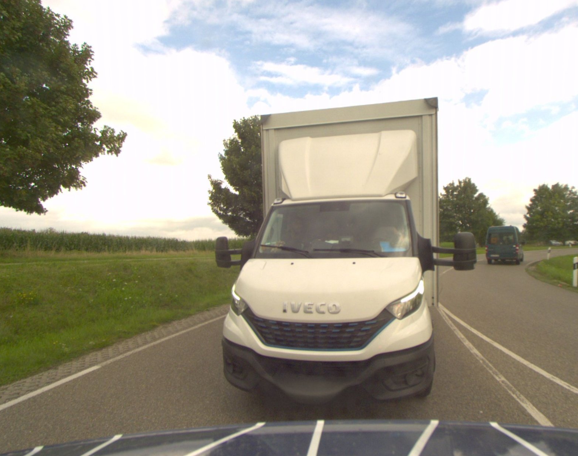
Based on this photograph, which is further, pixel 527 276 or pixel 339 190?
pixel 527 276

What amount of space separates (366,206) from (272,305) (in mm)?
1719

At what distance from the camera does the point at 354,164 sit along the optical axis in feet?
14.3

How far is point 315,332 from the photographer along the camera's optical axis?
263 centimetres

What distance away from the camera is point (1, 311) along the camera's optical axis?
705 centimetres

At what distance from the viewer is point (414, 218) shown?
4.55m

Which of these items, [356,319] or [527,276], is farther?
[527,276]

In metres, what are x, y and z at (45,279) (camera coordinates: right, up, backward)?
(-5.62, -1.23, -8.50)

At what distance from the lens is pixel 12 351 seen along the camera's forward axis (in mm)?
6092

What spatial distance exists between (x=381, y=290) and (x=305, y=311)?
68cm

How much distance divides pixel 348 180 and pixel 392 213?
72 cm

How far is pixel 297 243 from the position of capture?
14.3ft

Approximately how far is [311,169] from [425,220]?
1.69m

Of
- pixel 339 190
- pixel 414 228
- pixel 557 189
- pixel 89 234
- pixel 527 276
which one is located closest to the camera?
pixel 339 190

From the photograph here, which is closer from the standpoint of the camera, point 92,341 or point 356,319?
point 356,319

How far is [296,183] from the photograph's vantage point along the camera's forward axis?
4.44 metres

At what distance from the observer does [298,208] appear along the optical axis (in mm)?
4170

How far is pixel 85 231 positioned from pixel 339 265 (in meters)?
32.4

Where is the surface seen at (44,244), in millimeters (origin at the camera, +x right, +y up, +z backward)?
(-16739, -1251, -25417)

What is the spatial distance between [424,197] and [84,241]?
28950 millimetres

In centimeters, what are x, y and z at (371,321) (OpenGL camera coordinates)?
(67, -74, -255)

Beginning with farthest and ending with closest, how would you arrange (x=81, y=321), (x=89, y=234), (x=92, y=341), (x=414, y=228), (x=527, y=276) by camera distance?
(x=89, y=234), (x=527, y=276), (x=81, y=321), (x=92, y=341), (x=414, y=228)

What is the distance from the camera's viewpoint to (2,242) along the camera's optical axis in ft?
76.0
